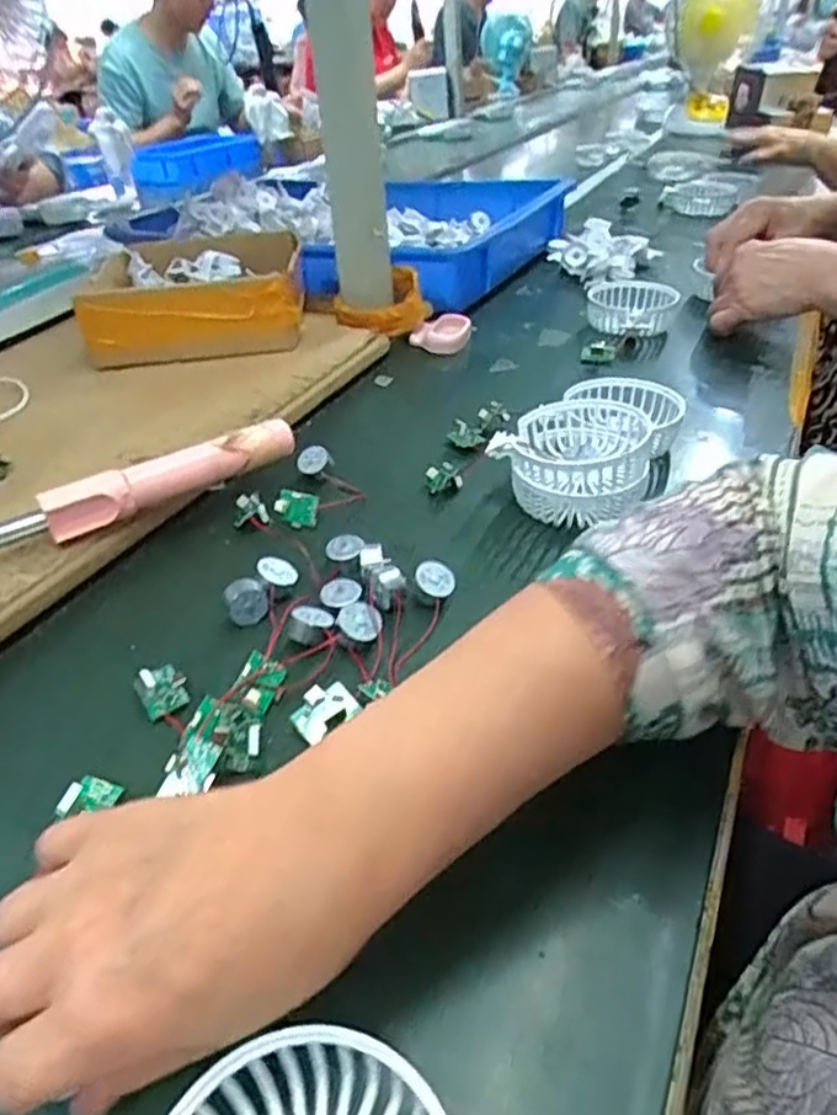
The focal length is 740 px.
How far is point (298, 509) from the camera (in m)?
0.507
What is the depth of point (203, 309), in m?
0.698
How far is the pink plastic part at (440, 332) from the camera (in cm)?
75.5
